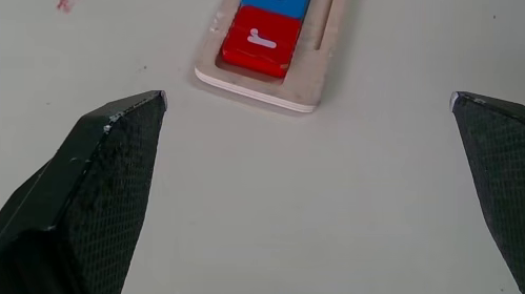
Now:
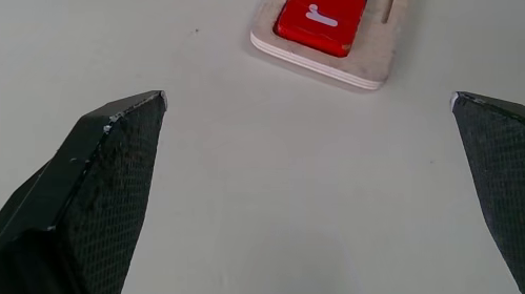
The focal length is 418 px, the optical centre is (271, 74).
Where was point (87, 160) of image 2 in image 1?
on the gripper
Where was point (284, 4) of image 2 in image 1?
[226, 34]
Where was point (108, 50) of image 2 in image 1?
[61, 92]
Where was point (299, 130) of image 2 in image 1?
[242, 155]
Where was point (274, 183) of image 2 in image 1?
[220, 206]
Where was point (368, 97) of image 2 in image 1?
[304, 119]
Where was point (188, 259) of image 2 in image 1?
[143, 283]
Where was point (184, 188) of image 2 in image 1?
hidden
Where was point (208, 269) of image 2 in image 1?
[162, 290]
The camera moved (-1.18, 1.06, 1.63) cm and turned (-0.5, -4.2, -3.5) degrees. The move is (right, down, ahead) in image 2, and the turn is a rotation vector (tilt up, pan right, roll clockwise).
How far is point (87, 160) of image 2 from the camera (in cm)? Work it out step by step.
In image 1: it moves with the camera, so can't triangulate
Depth by eye ≈ 6.5 cm
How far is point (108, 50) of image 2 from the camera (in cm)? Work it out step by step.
In image 1: (61, 92)
Lens distortion: small
Corrected for the turn = (61, 92) rotated by (0.5, 4.2, 3.5) degrees = (98, 76)
Shift in y = 76 − 50 = 26 px
Pixels from centre = 76 − 74 = 2 px
Depth = (focal length × move down − pixels from centre × move ahead) ÷ shift = (418 × 1.06 − 2 × 1.63) ÷ 26 = (443.08 − 3.26) ÷ 26 = 439.82 ÷ 26 = 16.9 cm
